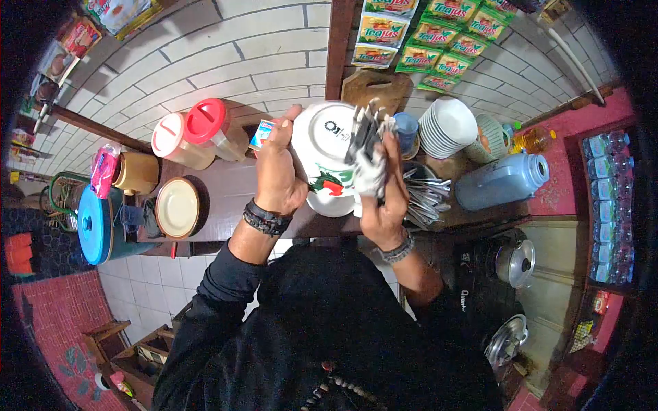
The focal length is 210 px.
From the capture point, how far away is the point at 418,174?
583mm

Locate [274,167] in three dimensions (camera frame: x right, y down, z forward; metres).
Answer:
(-0.064, -0.056, 0.248)

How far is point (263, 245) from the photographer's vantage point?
11.54 inches

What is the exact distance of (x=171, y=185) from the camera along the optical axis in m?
0.590

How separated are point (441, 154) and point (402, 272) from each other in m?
0.423

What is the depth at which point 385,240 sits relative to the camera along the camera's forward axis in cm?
32.2

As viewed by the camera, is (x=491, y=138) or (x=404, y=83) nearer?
(x=404, y=83)

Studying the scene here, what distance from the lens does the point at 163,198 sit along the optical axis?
1.915 feet

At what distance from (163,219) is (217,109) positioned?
45.2 centimetres

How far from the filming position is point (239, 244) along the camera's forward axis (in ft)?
0.912

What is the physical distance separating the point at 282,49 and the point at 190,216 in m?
0.575

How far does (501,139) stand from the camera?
56.4 centimetres

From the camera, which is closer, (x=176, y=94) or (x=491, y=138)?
(x=176, y=94)

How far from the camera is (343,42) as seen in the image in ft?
0.971

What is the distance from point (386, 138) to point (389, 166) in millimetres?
38

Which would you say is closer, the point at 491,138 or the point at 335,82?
the point at 335,82

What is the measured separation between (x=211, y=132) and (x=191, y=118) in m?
0.078

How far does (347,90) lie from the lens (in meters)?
0.423

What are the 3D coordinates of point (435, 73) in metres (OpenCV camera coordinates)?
(0.216, -0.281, 0.310)

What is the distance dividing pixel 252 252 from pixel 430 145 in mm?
572

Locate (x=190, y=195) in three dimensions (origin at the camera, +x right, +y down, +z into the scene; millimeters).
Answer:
(-458, -61, 601)
